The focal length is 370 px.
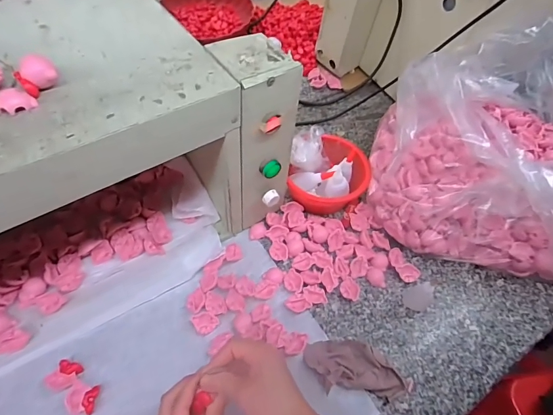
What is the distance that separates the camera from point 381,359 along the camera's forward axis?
1.654ft

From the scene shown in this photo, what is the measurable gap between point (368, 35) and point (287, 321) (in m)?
0.641

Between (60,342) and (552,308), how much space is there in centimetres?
71.6

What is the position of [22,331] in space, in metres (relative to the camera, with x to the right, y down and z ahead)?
(-0.329, 0.160, 0.476)

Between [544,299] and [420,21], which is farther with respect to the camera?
[420,21]

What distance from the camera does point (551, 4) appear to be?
0.829 metres

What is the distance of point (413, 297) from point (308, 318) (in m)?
0.169

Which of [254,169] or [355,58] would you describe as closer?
[254,169]

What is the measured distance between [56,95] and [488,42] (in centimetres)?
66.3

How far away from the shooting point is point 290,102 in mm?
448

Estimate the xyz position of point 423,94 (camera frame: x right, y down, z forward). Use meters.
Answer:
(0.236, -0.181, 0.598)

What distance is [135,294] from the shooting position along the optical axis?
20.98 inches

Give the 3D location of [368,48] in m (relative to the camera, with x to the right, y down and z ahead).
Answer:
(0.208, -0.357, 0.838)

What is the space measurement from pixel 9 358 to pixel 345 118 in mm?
710

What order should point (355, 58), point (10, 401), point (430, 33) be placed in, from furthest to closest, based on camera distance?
point (355, 58) > point (430, 33) > point (10, 401)

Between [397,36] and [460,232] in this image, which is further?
[397,36]

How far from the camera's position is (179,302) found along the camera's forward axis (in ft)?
1.762

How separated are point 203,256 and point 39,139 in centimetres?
30.4

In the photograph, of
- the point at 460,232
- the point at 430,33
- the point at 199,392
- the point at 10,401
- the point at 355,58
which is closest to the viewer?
the point at 199,392

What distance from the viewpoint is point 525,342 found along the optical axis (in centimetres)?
54.3

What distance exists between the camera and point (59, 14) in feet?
1.419

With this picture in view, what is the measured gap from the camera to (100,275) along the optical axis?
0.538 metres

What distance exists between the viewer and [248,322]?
20.27 inches
